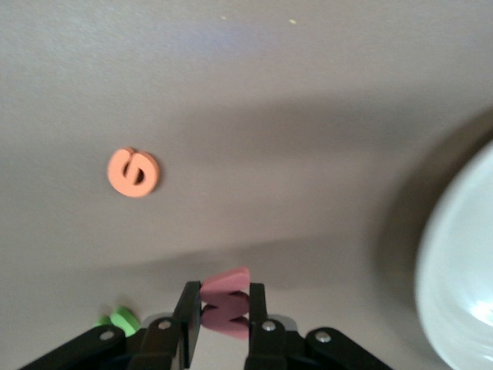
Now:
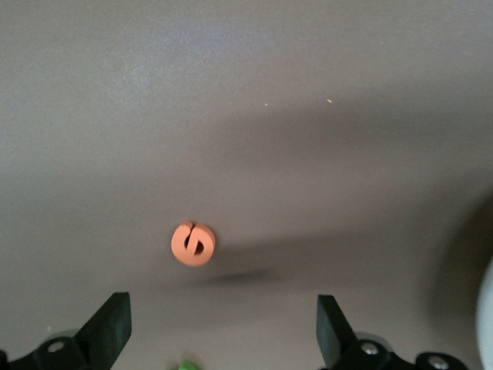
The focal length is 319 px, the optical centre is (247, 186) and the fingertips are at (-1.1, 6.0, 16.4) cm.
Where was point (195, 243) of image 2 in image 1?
[135, 171]
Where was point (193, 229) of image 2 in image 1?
[134, 155]
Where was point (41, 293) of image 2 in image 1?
out of view
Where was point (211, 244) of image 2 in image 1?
[153, 175]
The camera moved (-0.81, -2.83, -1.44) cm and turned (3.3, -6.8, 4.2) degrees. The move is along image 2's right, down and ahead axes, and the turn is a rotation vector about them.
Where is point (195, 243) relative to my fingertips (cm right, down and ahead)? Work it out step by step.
In image 1: (135, 171)
Lens distortion: small
Without the rotation = (135, 171) rotated by (-3.3, 6.8, -4.2) degrees = (176, 196)
Shift in y = 196 - 243 = -47 px
Pixels from centre = 196 - 186 = 10 px
Depth = (focal length · move down - pixels from centre · move ahead) / shift = (319 · (-2.83) - 10 · (-1.44)) / (-47) = (-902.77 - (-14.4)) / (-47) = -888.37 / (-47) = 18.9 cm
Right of the camera = (x - centre x) · depth / focal length = (195 - 247) · 18.9 / 319 = -3.1 cm
Down from the camera = (y - centre y) · depth / focal length = (243 - 186) · 18.9 / 319 = 3.4 cm
From the fingertips = (right, down, depth) - fingertips = (-3.1, 3.4, 18.9) - (-1.1, 6.0, 16.4) = (-2.0, -2.6, 2.5) cm
If I closed now, would that point be between the fingertips? no
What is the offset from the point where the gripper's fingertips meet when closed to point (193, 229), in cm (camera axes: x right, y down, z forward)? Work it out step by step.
In image 1: (134, 155)
Lens distortion: small
Without the rotation = (134, 155) rotated by (-3.3, 6.8, -4.2) degrees = (174, 181)
Shift in y = 181 - 229 = -48 px
Pixels from centre = 181 - 186 = -5 px
Depth = (focal length · move down - pixels from centre · move ahead) / shift = (319 · (-2.83) - (-5) · (-1.44)) / (-48) = (-902.77 - 7.2) / (-48) = -909.97 / (-48) = 19.0 cm
Right of the camera = (x - centre x) · depth / focal length = (193 - 247) · 19.0 / 319 = -3.2 cm
Down from the camera = (y - centre y) · depth / focal length = (229 - 186) · 19.0 / 319 = 2.6 cm
From the fingertips = (right, down, depth) - fingertips = (-3.2, 2.6, 19.0) - (-1.1, 6.0, 16.4) = (-2.1, -3.4, 2.6) cm
If I closed now, would that point be between the fingertips? no
